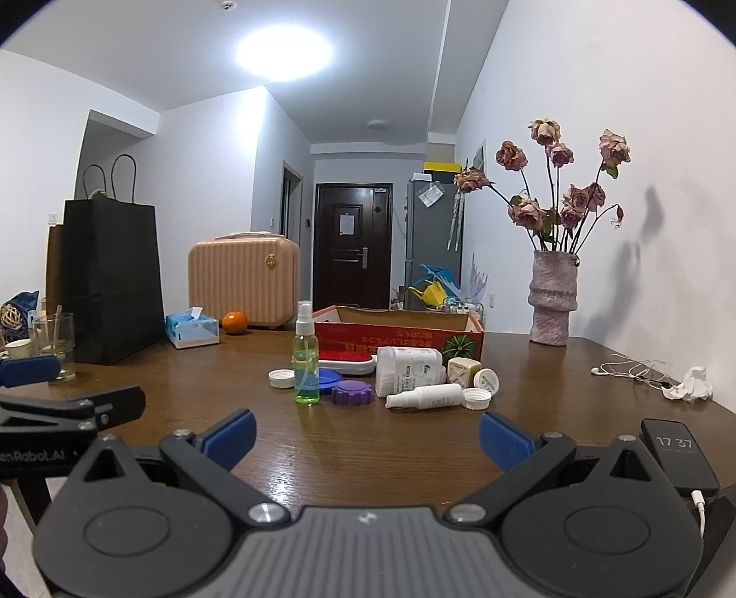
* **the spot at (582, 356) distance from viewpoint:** 0.7 metres
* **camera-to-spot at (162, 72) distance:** 2.0 metres
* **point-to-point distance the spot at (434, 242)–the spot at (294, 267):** 2.7 metres
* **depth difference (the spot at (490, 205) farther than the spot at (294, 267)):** 1.3 metres
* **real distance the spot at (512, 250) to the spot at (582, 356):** 1.2 metres
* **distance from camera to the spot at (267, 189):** 3.2 metres
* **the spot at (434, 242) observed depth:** 3.3 metres
